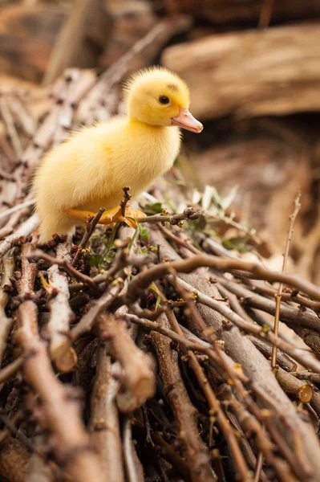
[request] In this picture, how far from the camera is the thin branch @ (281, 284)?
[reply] Depth: 15.0 in.
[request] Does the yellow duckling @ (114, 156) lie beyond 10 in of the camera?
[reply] yes
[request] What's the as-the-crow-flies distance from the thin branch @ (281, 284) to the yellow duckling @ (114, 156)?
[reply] Approximately 4.7 in.
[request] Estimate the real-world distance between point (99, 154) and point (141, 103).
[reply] 1.7 in
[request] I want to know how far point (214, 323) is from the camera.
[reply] 14.7 in from the camera.
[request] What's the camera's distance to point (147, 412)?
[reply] Around 13.5 in.
